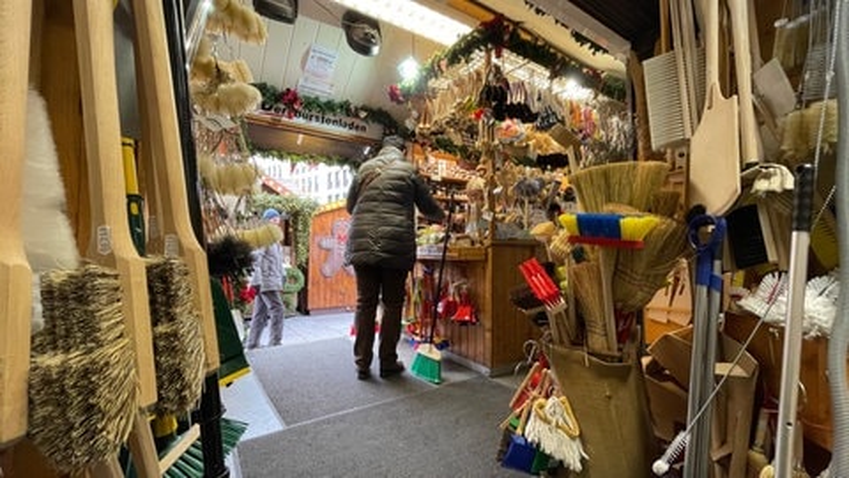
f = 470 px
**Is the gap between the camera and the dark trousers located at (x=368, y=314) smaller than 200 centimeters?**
no

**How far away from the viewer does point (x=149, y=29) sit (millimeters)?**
About 1180 millimeters.

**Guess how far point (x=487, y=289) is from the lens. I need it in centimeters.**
The camera is 357.3 centimeters from point (x=487, y=289).

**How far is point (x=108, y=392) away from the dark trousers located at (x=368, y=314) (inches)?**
Around 97.5 inches, point to point.

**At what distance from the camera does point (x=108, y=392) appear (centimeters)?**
Roughly 99.3 centimeters.

